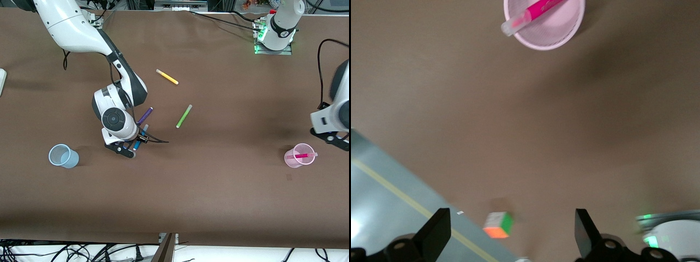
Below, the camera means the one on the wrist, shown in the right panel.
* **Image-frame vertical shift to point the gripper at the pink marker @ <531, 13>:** Up
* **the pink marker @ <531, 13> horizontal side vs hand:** Right
